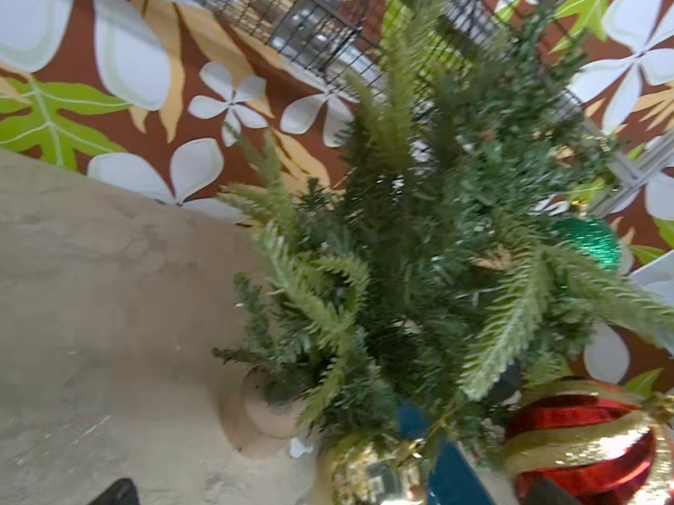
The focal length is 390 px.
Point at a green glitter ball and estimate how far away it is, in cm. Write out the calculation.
Location: (584, 232)
Edges: (563, 217), (621, 256)
Apparent size = sqrt((621 - 563)**2 + (256 - 217)**2) = 70 px
Actual size ~ 4.3 cm
Distance from the camera = focal length * actual size / apparent size = 390 * 4.3 / 70 = 24.0 cm
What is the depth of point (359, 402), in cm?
22.9
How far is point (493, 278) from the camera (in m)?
0.23
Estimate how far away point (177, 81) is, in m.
0.46
